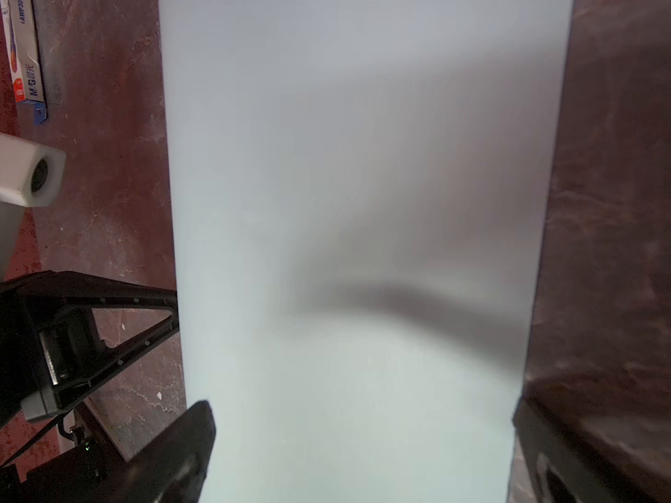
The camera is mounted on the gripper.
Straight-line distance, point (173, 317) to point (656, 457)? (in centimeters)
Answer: 21.7 cm.
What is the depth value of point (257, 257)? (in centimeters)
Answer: 15.1 cm.
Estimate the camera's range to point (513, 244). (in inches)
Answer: 3.4 in.
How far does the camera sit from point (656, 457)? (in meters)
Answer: 0.073 m.
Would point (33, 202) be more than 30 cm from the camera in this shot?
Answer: Nope.
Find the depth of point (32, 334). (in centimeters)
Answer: 17.0 cm.
